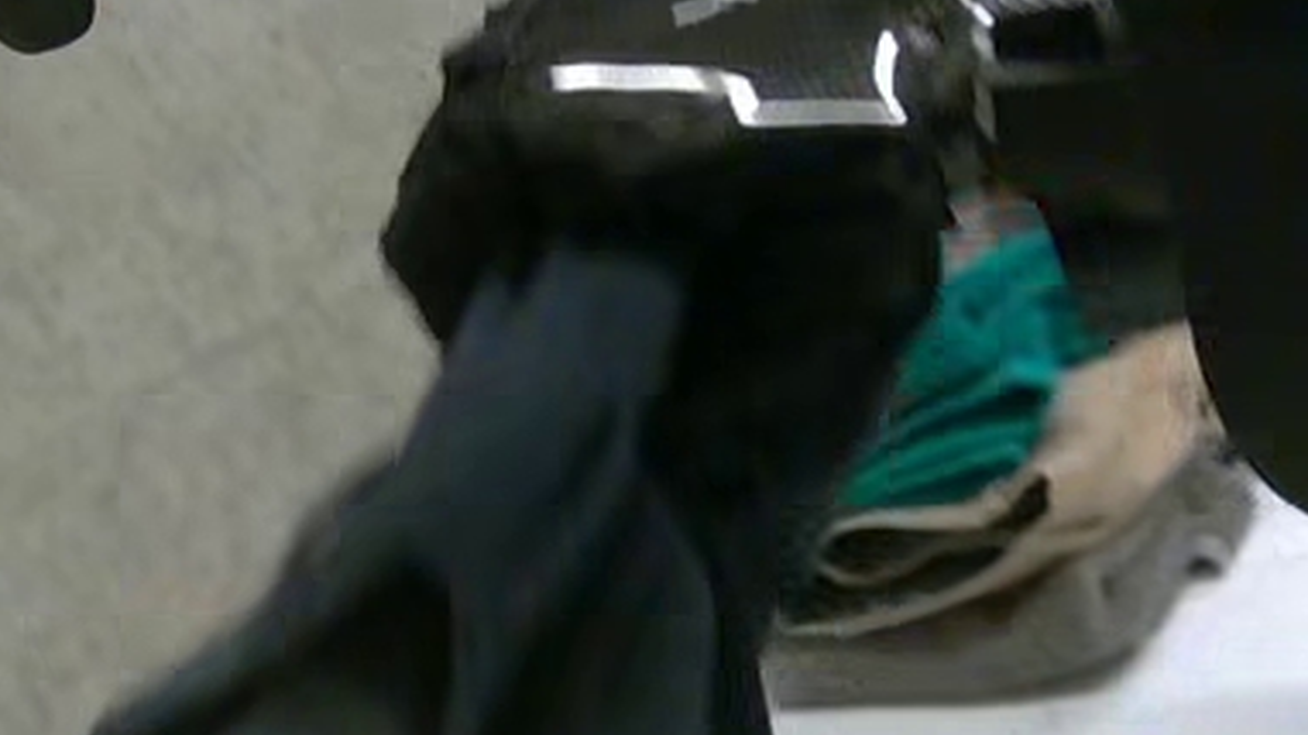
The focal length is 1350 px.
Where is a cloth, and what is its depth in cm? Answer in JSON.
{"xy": [1059, 630], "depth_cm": 57.1}
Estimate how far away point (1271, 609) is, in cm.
57.2
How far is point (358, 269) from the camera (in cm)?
88.7
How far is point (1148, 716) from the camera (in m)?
0.541
